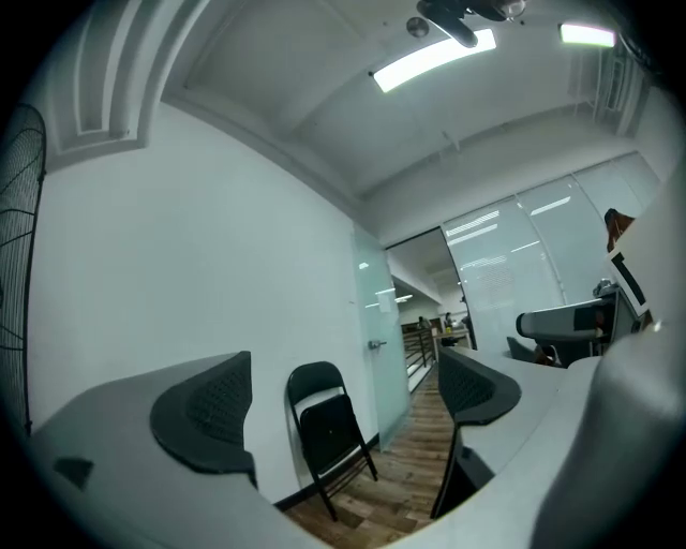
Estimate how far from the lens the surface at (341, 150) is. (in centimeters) 199.4
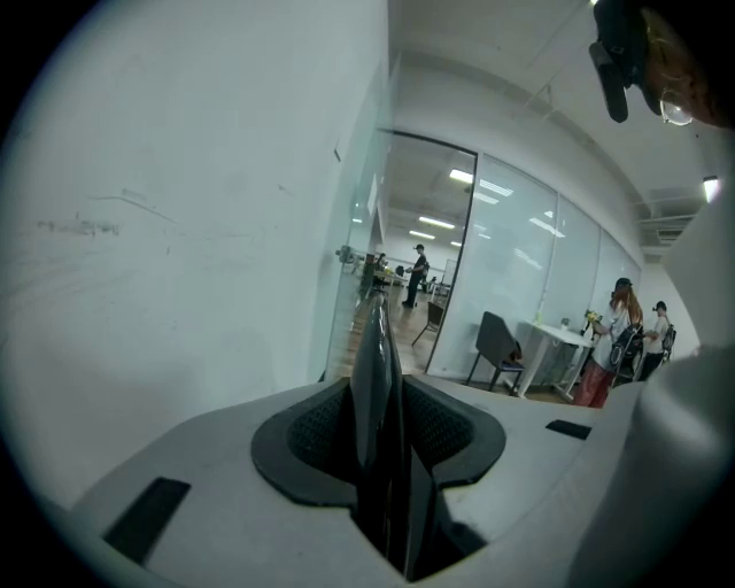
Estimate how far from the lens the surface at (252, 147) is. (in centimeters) 23.8
